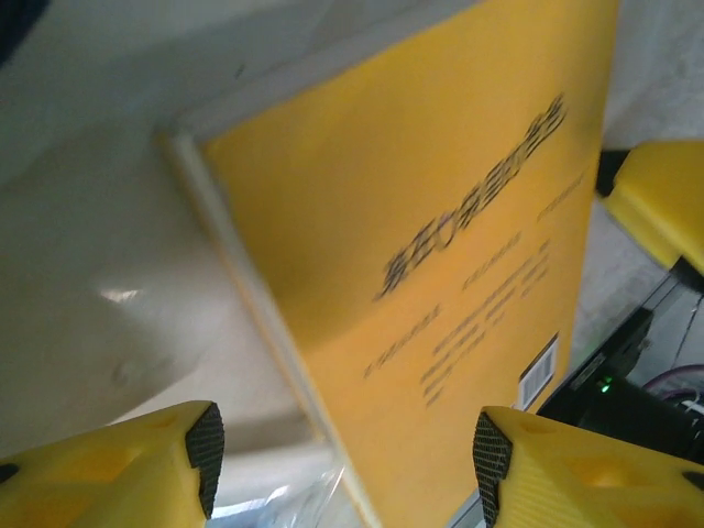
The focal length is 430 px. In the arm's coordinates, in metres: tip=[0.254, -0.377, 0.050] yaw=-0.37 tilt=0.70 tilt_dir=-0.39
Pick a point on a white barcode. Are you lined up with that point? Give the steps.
White barcode: at (539, 374)
Where the gripper would land if lowered vertically: (300, 381)
Offset right in the picture ~ 0.139 m
Offset up in the picture ~ -0.071 m
Picture right, in the arm's axes = (cos(yaw), sin(yaw)) = (cos(-0.37), sin(-0.37)) = (0.932, -0.362)
Picture up, in the arm's axes = (-sin(yaw), cos(yaw)) = (0.362, 0.932)
Move = offset right * picture right + offset up * picture up = 0.139 * (0.932, -0.362) + (-0.071) * (0.362, 0.932) = (0.104, -0.116) m
Goal = tip + move = (0.254, -0.377) + (0.104, -0.116) = (0.358, -0.493) m
Length of the move = sqrt(0.104**2 + (-0.116)**2) = 0.156 m
Lined up (within 0.02 m)? 0.156 >= 0.02, so no
